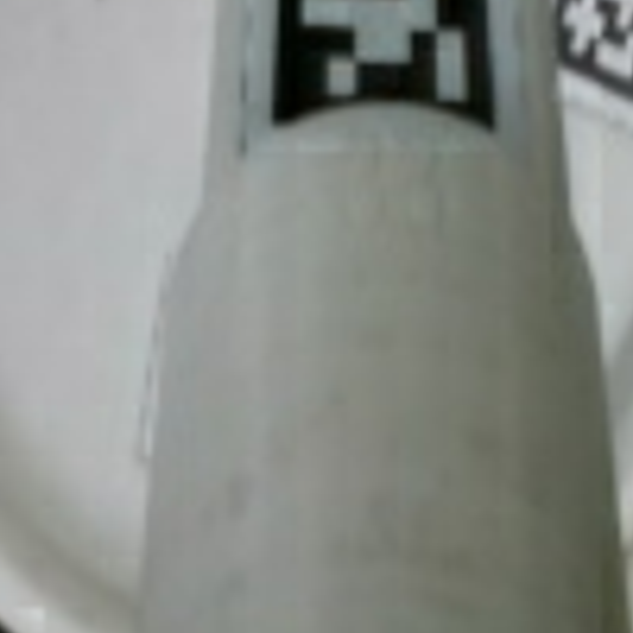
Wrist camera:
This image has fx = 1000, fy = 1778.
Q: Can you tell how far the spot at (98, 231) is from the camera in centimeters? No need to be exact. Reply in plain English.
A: The range from the camera to the spot at (98, 231) is 19 centimeters.
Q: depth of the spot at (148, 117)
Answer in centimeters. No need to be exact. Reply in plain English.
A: Along the camera's viewing axis, the spot at (148, 117) is 19 centimeters out.
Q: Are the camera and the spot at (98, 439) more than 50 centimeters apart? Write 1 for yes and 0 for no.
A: 0
